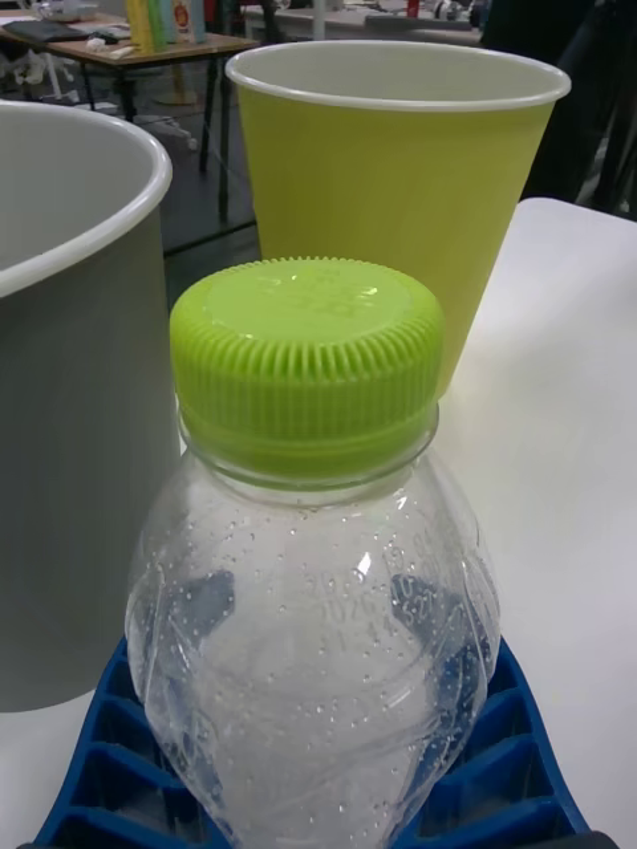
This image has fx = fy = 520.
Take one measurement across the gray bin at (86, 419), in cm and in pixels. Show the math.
Actual size ≈ 27.3 cm
Edges: (89, 113), (89, 687)
Size in pixels = 687 − 113 = 574 px
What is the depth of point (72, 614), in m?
0.221
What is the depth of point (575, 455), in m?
0.403
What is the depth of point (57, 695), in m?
0.260
